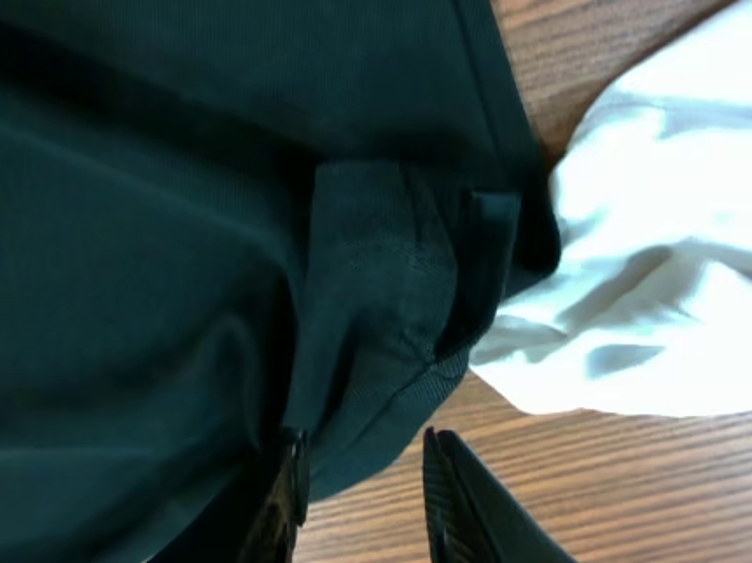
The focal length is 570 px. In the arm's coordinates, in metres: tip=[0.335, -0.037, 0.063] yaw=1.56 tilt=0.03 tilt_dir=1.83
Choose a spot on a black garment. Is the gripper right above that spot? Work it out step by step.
Black garment: at (182, 222)
Where the gripper would land: (360, 315)
Gap right in the image ≈ -0.049 m
Gap up in the image ≈ 0.011 m
Image right, in the arm's axes = (cos(yaw), sin(yaw)) = (cos(1.56), sin(1.56)) = (0.011, 1.000)
Image up, in the arm's axes = (-sin(yaw), cos(yaw)) = (-1.000, 0.011)
Move = gap right × image right + gap up × image up = -0.049 × (0.011, 1.000) + 0.011 × (-1.000, 0.011) = (-0.012, -0.049) m
New position = tip + move = (0.335, -0.037) + (-0.012, -0.049) = (0.323, -0.086) m
Distance to move = √((-0.012)² + (-0.049)²) = 0.050 m
Lined up (within 0.02 m)? 0.050 ≥ 0.02, so no
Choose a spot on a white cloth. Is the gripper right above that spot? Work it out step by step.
White cloth: at (733, 299)
Where the gripper would land: (360, 315)
Gap right in the image ≈ 0.089 m
Gap up in the image ≈ 0.005 m
Image right, in the arm's axes = (cos(yaw), sin(yaw)) = (cos(1.56), sin(1.56)) = (0.011, 1.000)
Image up, in the arm's axes = (-sin(yaw), cos(yaw)) = (-1.000, 0.011)
Move = gap right × image right + gap up × image up = 0.089 × (0.011, 1.000) + 0.005 × (-1.000, 0.011) = (-0.004, 0.089) m
New position = tip + move = (0.335, -0.037) + (-0.004, 0.089) = (0.331, 0.052) m
Distance to move = √((-0.004)² + 0.089²) = 0.089 m
Lined up (within 0.02 m)? 0.089 ≥ 0.02, so no
